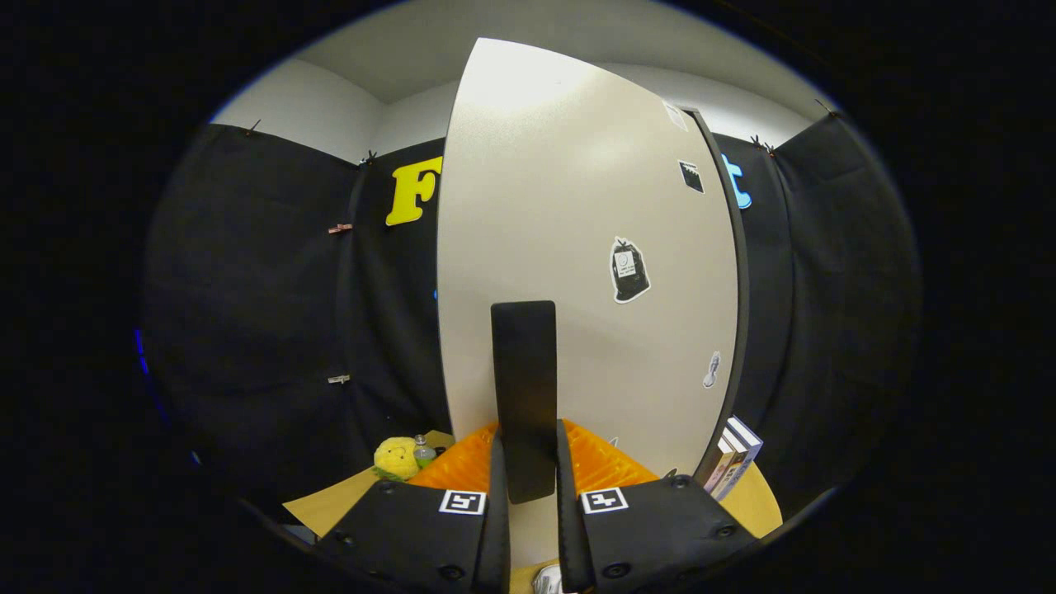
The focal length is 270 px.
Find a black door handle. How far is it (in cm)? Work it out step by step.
Position in the image: (524, 388)
Edges: (496, 403), (556, 400)
Span in pixels = √((556 - 496)² + (403 - 400)²) = 60 px
Physical span ≈ 2.7 cm
Depth = focal length · physical span / span in pixels = 270 · 2.7 / 60 = 12.2 cm
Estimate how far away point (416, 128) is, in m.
0.902
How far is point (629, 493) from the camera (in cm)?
6.1
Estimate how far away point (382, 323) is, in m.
0.906
